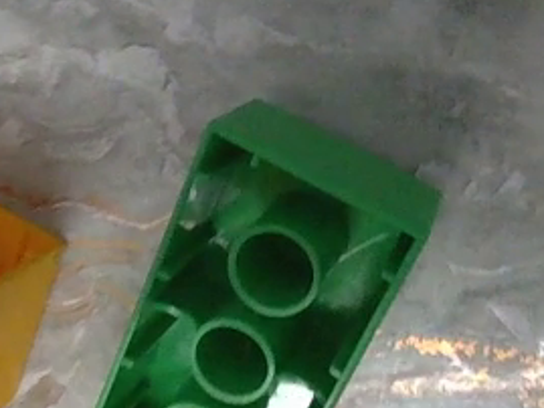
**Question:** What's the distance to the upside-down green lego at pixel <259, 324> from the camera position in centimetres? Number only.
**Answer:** 11.2

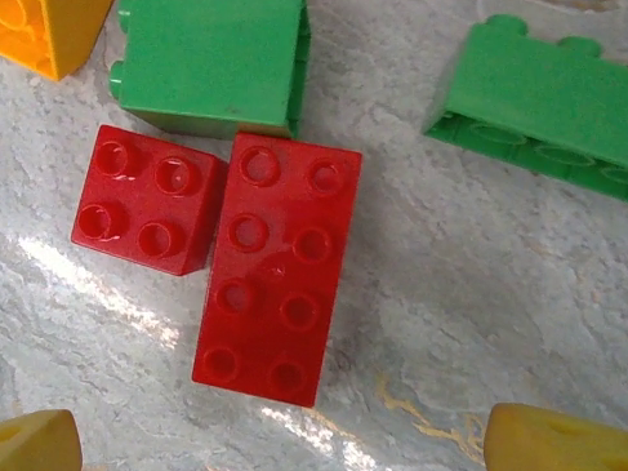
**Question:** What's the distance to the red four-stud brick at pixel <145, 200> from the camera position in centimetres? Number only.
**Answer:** 12.3

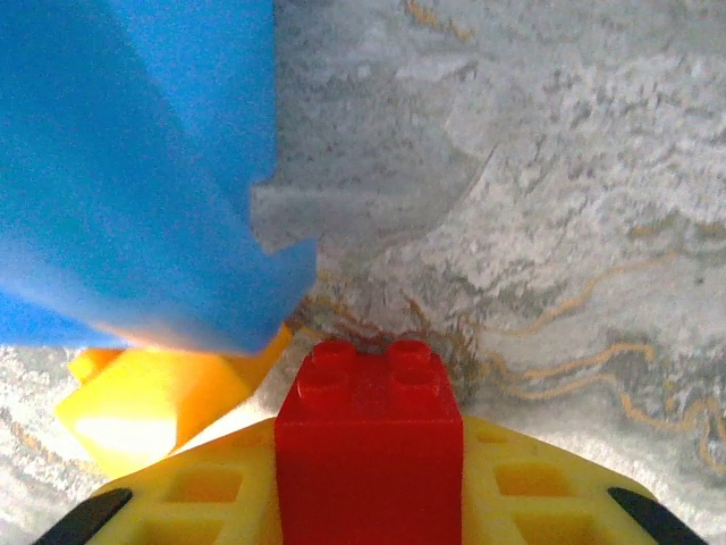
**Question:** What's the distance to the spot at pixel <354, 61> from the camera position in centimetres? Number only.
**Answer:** 9.2

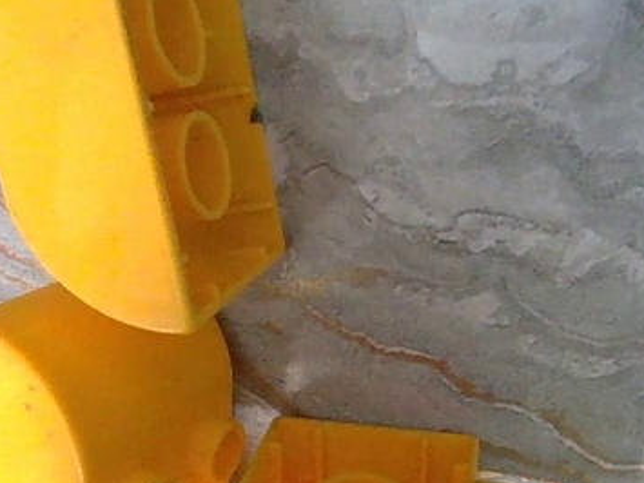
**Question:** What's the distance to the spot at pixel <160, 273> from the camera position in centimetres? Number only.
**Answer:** 7.4

